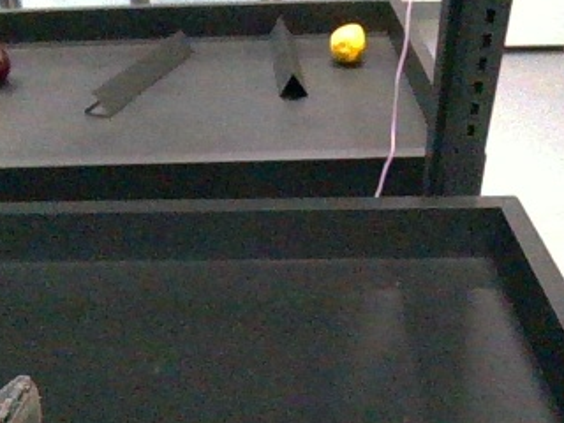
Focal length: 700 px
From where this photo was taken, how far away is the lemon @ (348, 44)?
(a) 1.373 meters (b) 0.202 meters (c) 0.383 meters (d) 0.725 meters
(a)
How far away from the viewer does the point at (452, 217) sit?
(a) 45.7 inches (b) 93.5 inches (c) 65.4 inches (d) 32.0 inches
(d)
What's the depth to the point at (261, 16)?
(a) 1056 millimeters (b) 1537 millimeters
(b)
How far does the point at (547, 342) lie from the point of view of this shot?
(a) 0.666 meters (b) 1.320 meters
(a)
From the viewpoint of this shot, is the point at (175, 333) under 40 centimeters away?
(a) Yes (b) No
(b)
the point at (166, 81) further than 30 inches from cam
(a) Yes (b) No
(a)
